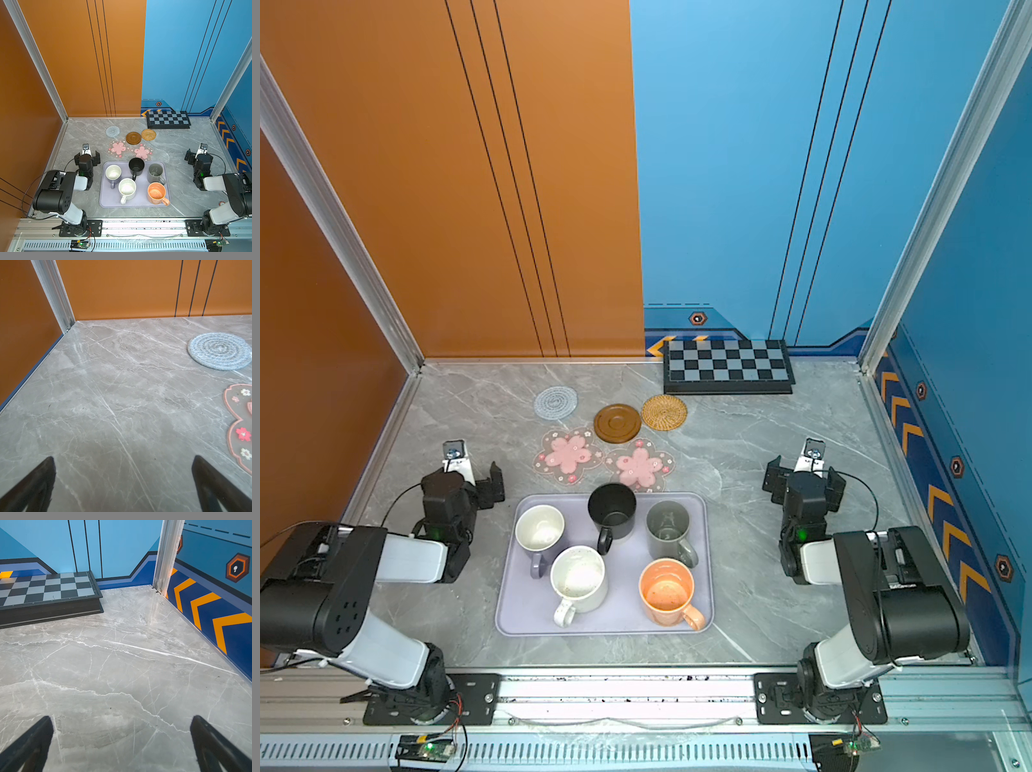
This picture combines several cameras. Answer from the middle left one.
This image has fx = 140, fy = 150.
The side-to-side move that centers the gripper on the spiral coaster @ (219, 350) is 17.6 cm right.
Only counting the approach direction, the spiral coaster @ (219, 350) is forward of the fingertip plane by 18.9 cm.
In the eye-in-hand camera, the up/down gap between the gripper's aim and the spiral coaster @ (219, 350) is 2.4 cm up.
